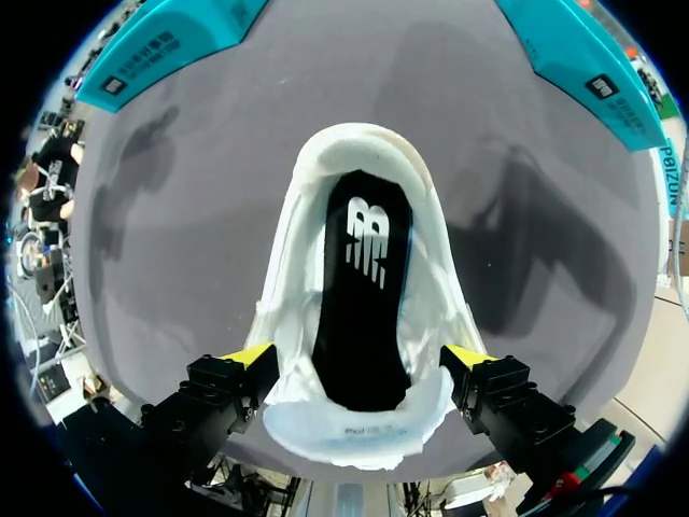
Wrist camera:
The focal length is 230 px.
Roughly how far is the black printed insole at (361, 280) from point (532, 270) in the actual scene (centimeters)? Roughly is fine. 19 cm
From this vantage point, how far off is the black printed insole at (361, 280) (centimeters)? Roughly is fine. 15 cm
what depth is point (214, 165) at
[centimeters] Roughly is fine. 18 cm
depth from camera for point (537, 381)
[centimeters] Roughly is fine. 21 cm
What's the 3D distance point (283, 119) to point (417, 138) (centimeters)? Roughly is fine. 13 cm
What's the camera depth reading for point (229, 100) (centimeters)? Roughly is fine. 17 cm
